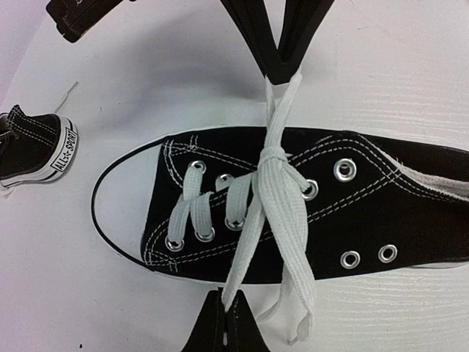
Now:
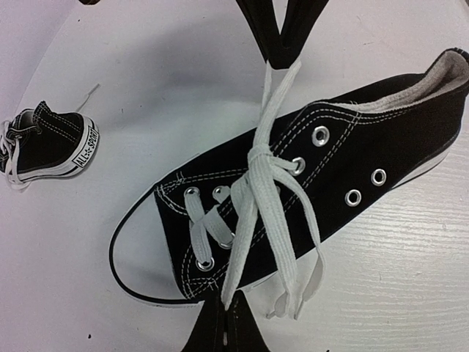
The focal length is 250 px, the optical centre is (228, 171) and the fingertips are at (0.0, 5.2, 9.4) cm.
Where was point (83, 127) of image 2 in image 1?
[60, 130]
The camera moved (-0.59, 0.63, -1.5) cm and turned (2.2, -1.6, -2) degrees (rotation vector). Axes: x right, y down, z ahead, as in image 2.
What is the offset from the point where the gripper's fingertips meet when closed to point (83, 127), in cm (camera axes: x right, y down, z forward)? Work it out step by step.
In image 1: (60, 130)
Lens distortion: too large to triangulate
Estimated depth ≈ 20.6 cm
Right of the camera ≈ -13.6 cm
Down from the camera ≈ -4.1 cm
From the fingertips = (right, down, depth) - fingertips = (-13.6, -4.1, 20.6) - (0.0, 5.2, 9.4) = (-13.6, -9.3, 11.2) cm
Between the fingers? no
